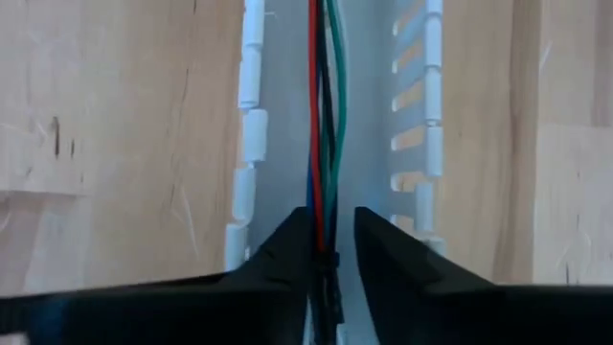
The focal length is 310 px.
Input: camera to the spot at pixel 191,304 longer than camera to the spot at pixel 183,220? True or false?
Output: False.
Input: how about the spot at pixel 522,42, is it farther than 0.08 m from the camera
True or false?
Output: True.
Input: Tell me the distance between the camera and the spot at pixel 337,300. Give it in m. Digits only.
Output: 0.10
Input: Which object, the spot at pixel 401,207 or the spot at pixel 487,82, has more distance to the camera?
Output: spot at pixel 487,82
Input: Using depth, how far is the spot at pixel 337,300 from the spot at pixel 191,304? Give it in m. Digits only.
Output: 0.08
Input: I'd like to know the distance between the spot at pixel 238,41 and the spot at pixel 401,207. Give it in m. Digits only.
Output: 0.09
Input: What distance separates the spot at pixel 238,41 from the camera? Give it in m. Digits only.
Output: 0.13
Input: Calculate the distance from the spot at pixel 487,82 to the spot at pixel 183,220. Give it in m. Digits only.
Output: 0.14
